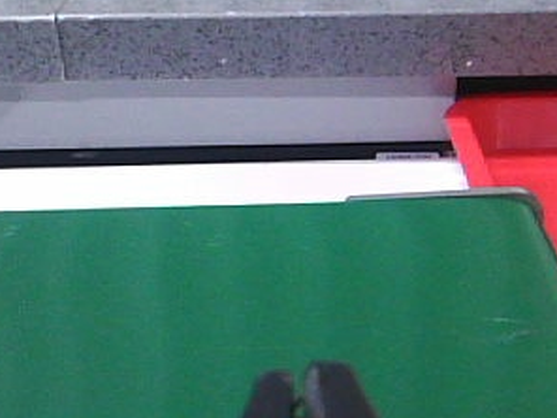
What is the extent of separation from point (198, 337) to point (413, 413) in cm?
7.5

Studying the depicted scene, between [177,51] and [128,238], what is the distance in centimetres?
18.7

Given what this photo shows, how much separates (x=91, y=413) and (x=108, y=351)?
0.028m

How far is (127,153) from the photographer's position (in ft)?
1.844

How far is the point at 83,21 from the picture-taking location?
0.505m

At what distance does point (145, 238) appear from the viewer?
0.353 meters

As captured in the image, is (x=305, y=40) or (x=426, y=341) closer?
(x=426, y=341)

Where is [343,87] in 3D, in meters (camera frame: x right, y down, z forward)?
(0.038, -0.071, 0.537)

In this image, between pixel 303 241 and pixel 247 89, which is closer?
pixel 303 241

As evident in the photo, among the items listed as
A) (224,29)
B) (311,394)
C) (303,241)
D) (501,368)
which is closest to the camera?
(311,394)

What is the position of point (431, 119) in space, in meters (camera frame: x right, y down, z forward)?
(0.092, -0.053, 0.550)

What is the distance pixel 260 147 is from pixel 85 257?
9.17 inches

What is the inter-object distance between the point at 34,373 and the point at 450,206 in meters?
0.171

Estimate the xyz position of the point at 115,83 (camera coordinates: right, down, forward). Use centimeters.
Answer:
(-9.3, -7.2, 53.2)

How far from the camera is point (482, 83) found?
1.748ft

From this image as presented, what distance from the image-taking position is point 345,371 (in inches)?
4.45

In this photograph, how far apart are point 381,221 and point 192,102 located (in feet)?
0.711

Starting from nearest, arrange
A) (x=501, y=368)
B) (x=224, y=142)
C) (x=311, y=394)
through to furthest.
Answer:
(x=311, y=394), (x=501, y=368), (x=224, y=142)

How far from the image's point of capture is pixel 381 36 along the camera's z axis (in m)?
0.504

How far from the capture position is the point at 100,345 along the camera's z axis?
300mm

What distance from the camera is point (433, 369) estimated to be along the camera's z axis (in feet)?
0.931

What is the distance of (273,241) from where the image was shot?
348 millimetres

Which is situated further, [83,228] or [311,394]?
[83,228]
